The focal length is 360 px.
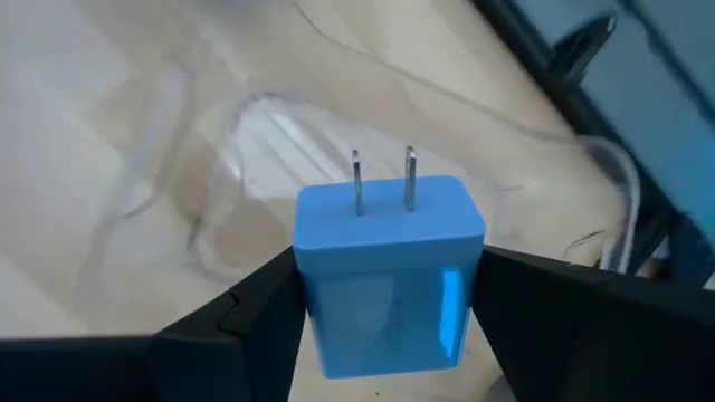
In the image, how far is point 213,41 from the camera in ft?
0.846

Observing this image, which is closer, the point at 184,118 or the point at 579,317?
the point at 579,317

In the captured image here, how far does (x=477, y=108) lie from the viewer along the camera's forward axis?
301 millimetres

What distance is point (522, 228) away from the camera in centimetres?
30.7

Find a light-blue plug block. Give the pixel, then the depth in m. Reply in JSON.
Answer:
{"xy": [389, 274], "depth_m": 0.086}

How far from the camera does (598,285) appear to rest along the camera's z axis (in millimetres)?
63

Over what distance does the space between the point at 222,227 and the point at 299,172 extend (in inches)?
2.64

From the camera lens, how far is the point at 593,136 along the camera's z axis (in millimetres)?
314

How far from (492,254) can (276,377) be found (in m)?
0.056

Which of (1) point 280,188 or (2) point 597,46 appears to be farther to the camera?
(2) point 597,46

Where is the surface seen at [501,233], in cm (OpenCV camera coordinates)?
(12.1, 2.9, 30.3)

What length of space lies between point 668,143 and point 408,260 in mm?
372

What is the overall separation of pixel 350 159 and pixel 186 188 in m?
0.119

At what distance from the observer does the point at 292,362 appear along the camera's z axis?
0.087 m

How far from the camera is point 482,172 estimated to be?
0.301 meters

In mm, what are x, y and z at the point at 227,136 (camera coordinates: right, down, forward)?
(-92, -45, 258)

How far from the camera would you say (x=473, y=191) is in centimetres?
29.9

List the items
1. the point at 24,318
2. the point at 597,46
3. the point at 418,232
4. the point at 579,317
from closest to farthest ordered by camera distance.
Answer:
the point at 579,317 → the point at 418,232 → the point at 24,318 → the point at 597,46
